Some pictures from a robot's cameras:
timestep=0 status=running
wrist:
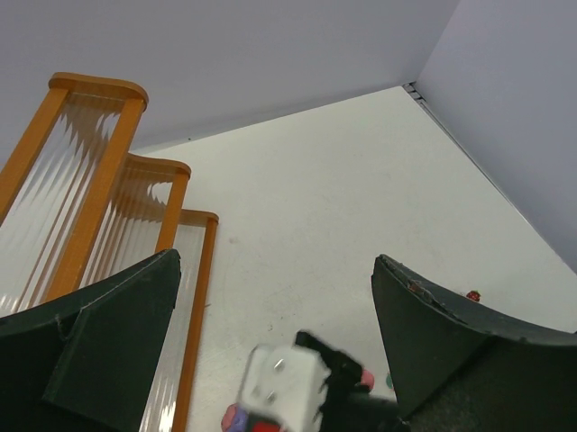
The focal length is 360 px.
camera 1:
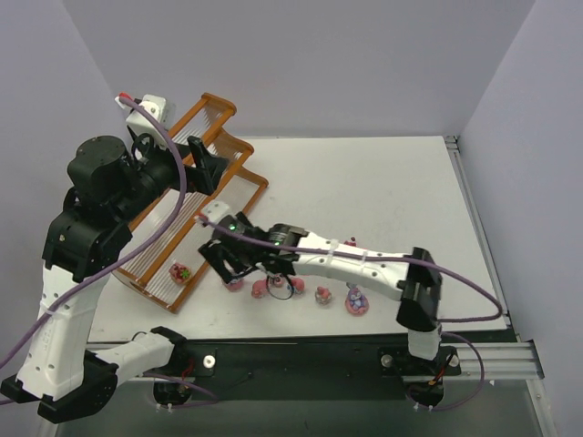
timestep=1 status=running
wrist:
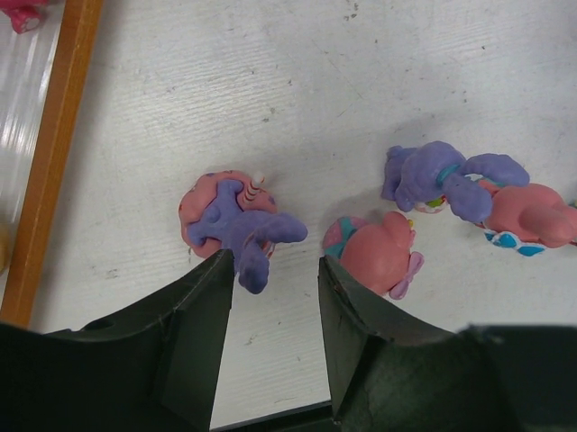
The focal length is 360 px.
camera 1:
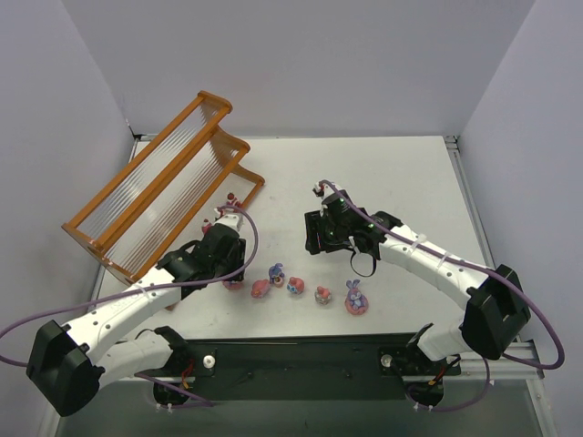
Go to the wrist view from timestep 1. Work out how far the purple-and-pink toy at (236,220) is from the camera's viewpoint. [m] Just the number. 0.196
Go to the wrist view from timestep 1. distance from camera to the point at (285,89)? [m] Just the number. 0.218
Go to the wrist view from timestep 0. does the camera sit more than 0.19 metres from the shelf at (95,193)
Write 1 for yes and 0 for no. 1
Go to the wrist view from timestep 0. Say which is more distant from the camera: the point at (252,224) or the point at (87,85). point at (252,224)
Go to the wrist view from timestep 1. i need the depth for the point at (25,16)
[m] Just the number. 0.178
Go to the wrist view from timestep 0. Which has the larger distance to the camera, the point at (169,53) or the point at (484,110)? point at (484,110)
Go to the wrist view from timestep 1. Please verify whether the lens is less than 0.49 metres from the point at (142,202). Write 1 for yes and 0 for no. 1
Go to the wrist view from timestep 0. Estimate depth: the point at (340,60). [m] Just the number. 0.831
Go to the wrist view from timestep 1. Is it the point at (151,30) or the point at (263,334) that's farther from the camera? point at (263,334)
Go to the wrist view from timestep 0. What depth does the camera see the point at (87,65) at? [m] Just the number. 0.584
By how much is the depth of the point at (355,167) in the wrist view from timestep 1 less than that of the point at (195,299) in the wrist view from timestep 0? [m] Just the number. 0.357
